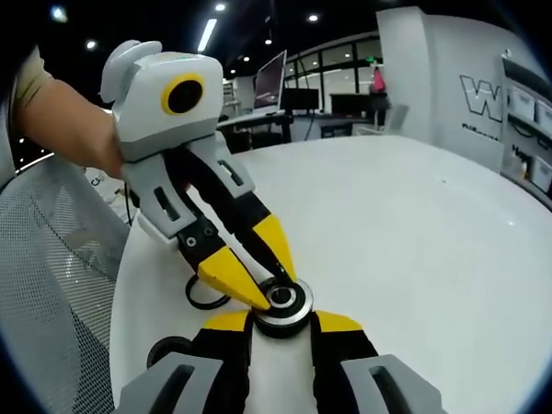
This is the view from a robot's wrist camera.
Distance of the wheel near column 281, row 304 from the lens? Approximately 4.4 inches.
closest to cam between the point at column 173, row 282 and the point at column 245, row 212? Should be the point at column 245, row 212.
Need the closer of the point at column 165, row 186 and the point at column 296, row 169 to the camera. The point at column 165, row 186, it seems.
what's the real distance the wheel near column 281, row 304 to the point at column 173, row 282 4.3 inches
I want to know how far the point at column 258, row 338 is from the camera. Somewhere near 4.3 inches.
